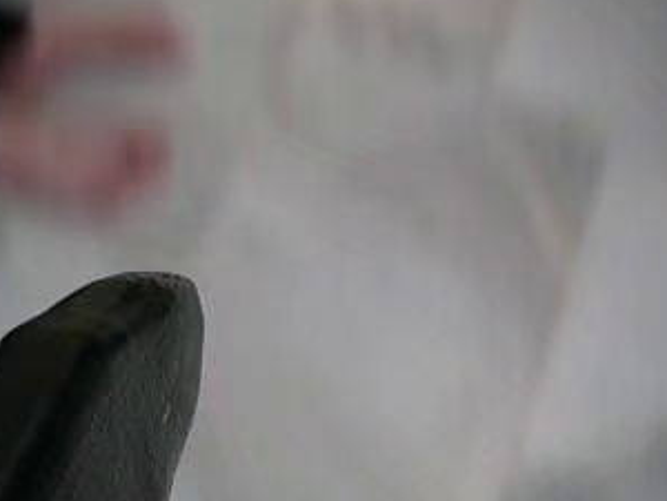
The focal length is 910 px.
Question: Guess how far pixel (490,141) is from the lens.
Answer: ~80.9 centimetres

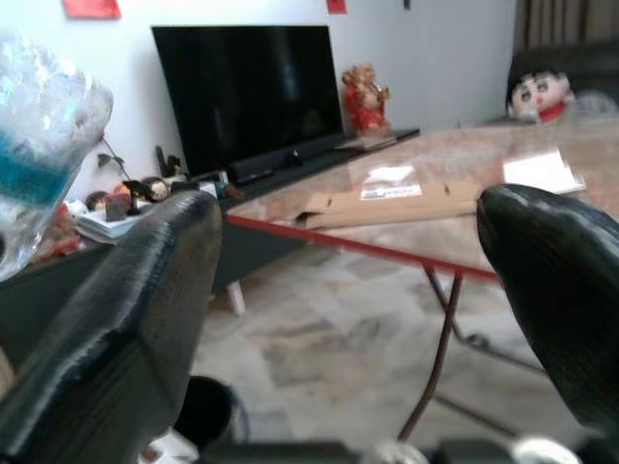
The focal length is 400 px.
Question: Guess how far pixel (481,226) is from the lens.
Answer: ~9.8 centimetres

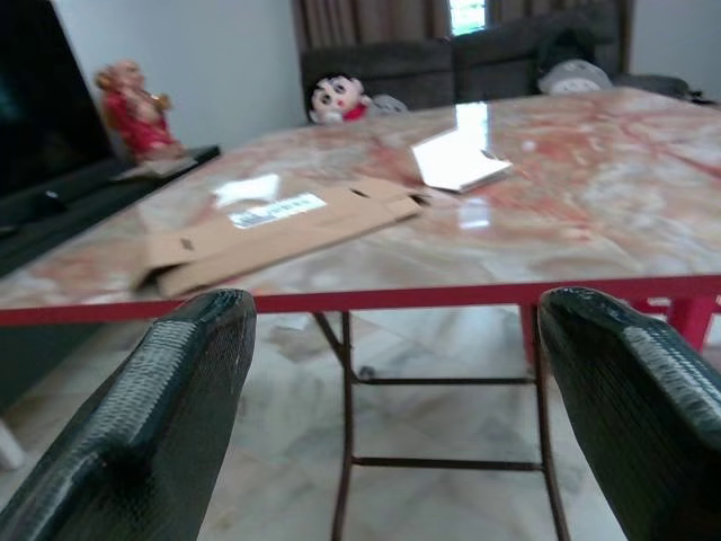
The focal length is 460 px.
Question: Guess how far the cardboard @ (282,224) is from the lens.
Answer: ~47.9 centimetres

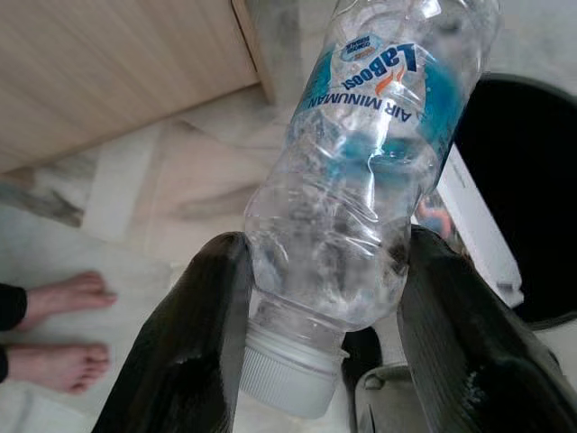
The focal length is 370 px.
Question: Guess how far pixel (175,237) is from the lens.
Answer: ~73.5 centimetres

